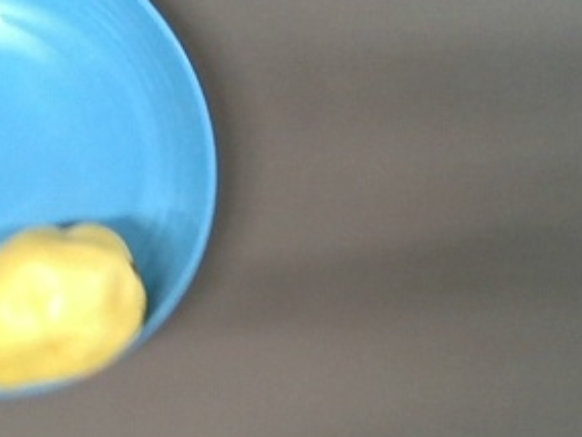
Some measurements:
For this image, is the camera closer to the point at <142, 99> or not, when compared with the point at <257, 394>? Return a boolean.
True
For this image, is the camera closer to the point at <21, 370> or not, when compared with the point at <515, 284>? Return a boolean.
True
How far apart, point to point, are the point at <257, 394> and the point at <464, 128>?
5.9 inches.
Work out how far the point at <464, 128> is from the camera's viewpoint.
13.5 inches.
